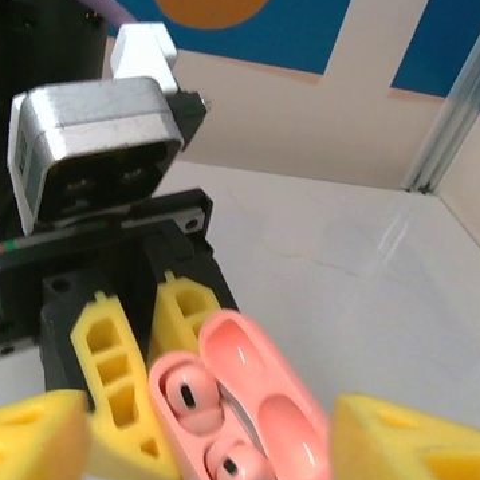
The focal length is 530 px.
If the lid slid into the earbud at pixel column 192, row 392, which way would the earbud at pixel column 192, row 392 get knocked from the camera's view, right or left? Left.
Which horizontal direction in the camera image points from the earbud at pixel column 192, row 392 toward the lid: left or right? Right.
